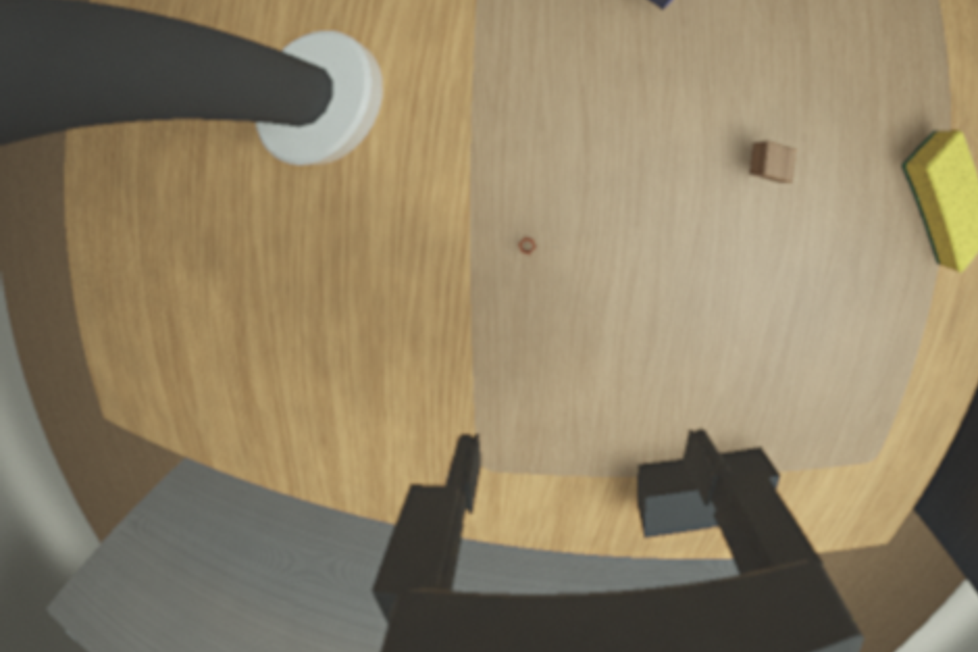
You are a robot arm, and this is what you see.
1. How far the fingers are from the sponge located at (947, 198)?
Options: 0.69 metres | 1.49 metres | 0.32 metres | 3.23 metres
0.32 metres
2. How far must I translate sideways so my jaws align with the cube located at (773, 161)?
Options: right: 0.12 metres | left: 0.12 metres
right: 0.12 metres
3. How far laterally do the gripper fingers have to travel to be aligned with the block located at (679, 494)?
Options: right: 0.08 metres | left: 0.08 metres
right: 0.08 metres
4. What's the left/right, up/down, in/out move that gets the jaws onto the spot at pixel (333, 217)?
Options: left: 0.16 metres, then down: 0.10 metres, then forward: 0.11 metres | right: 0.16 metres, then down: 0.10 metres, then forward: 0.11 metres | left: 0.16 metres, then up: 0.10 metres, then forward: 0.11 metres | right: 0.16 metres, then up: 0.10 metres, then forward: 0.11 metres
left: 0.16 metres, then up: 0.10 metres, then forward: 0.11 metres
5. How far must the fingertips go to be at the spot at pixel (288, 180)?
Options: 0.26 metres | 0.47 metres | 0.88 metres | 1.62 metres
0.26 metres
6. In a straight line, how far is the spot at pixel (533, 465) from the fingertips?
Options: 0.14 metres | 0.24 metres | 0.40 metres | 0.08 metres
0.14 metres
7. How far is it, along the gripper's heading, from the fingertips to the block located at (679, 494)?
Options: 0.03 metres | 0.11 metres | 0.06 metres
0.06 metres
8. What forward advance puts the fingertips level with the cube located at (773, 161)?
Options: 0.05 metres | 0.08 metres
0.08 metres
